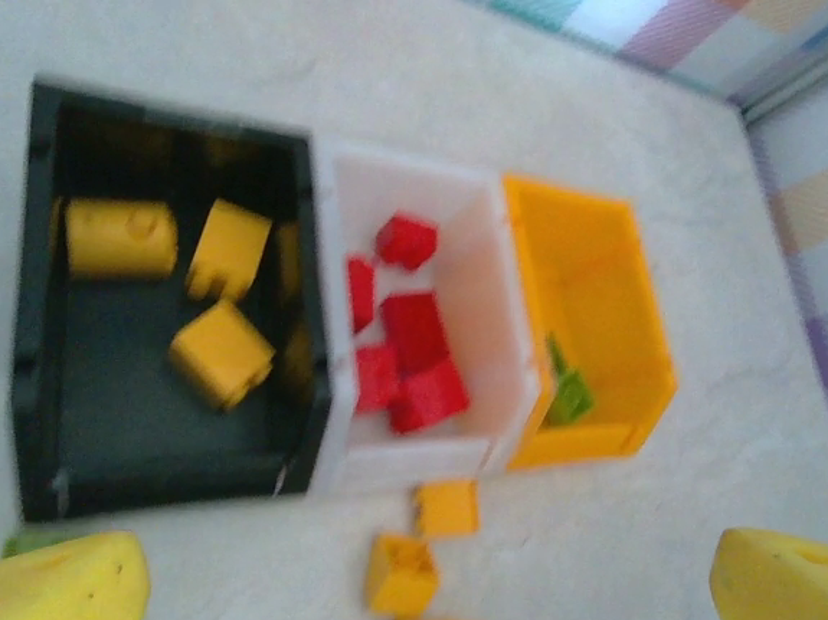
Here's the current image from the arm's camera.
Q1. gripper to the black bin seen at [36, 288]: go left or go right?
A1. left

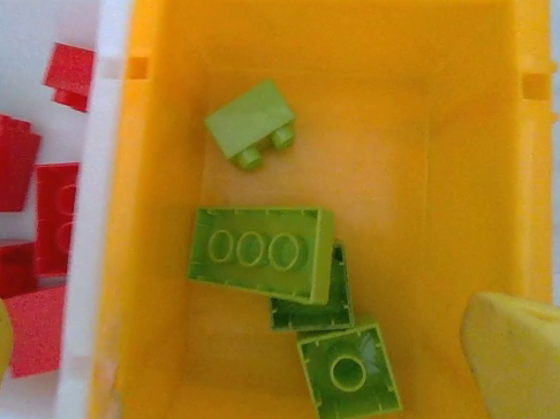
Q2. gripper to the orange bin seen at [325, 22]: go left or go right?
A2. right

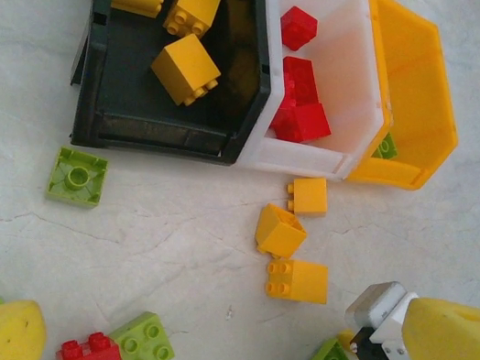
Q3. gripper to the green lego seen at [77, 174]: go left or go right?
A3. left

